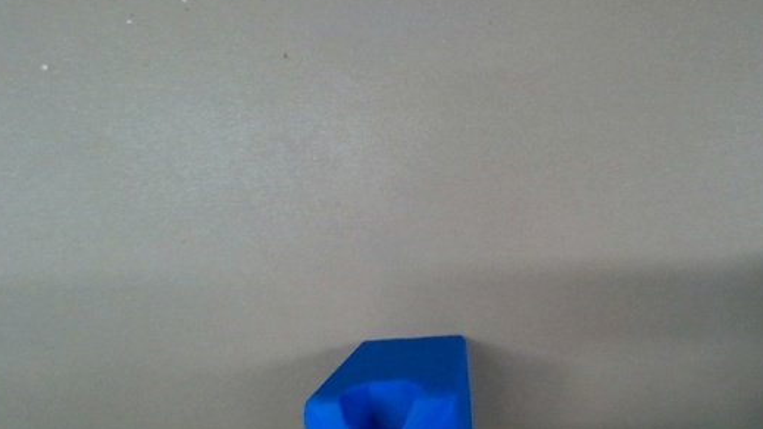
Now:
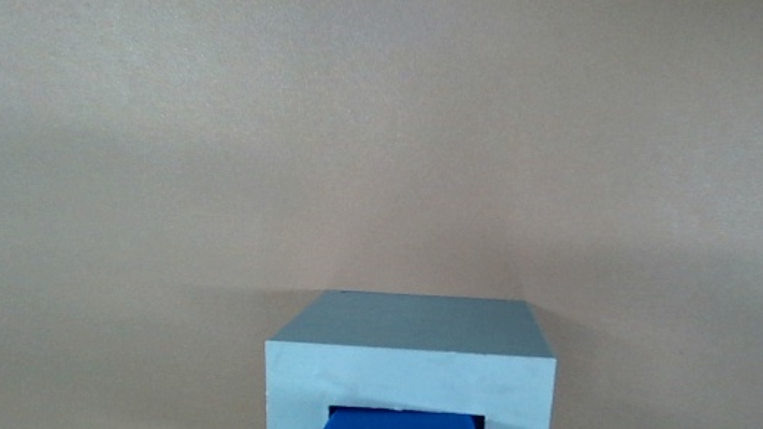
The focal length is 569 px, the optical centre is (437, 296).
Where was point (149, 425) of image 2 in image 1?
[723, 420]
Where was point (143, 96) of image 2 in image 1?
[696, 53]
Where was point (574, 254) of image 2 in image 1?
out of view
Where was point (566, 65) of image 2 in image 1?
out of view
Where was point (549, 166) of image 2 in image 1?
out of view
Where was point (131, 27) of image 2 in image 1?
out of view
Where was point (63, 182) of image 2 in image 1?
[614, 166]
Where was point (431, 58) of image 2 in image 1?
out of view
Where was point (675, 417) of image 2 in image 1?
out of view
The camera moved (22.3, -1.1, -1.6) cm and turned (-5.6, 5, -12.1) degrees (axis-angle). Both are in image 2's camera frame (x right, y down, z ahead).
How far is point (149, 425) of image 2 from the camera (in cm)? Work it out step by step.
Same point in image 1: (723, 420)
Lens distortion: small
Without the rotation = (723, 420) rotated by (5.6, -5, 12.1) degrees = (634, 408)
Disparity in x = 634 - 149 = 485 px
Pixels from centre = 634 - 437 = 197 px
Depth = (focal length * move right - pixels from centre * move ahead) / disparity = (569 * 22.3 - 197 * (-1.6)) / 485 = (12688.7 - (-315.2)) / 485 = 13003.9 / 485 = 26.8 cm
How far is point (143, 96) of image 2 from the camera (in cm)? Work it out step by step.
Same point in image 1: (696, 53)
Lens distortion: small
Without the rotation = (696, 53) rotated by (5.6, -5, 12.1) degrees = (698, 52)
Disparity in x = 698 - 143 = 555 px
Pixels from centre = 698 - 437 = 261 px
Depth = (focal length * move right - pixels from centre * move ahead) / disparity = (569 * 22.3 - 261 * (-1.6)) / 555 = (12688.7 - (-417.6)) / 555 = 13106.3 / 555 = 23.6 cm
